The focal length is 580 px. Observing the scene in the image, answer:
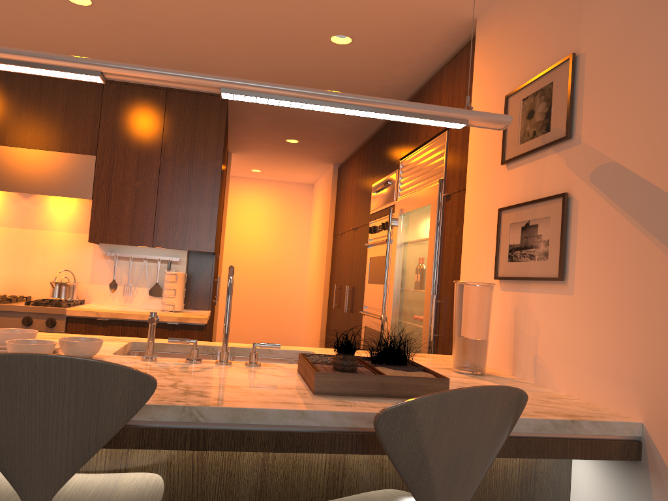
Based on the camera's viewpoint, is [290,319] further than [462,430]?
Yes

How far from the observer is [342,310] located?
5.81 meters

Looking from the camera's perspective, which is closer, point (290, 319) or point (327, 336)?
point (327, 336)

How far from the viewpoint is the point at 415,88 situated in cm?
398

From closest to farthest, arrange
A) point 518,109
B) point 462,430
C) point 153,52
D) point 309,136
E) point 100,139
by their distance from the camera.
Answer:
point 462,430
point 518,109
point 153,52
point 100,139
point 309,136

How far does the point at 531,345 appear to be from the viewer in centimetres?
212

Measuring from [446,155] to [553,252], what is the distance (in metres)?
1.39

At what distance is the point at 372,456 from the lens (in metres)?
1.71

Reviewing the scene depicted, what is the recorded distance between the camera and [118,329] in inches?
150

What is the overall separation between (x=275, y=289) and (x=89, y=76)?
20.9 ft

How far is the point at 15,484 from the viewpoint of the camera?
114cm

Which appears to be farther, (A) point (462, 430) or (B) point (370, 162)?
(B) point (370, 162)

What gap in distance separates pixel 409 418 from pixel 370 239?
3.83 metres

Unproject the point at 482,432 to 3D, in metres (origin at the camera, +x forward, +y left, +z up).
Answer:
(1.14, -0.29, -0.36)

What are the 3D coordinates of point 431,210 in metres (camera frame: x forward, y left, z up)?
(3.36, -0.57, 0.23)

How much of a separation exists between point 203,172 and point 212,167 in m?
0.08

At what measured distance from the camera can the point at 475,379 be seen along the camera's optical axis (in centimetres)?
207

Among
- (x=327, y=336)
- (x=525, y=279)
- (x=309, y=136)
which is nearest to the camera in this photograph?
(x=525, y=279)

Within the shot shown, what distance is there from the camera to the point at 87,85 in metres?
4.16

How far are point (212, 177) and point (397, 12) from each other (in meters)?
1.96

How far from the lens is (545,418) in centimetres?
149

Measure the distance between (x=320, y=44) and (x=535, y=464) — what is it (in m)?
2.53

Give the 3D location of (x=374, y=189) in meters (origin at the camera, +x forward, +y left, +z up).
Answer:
(4.72, -0.33, 0.50)
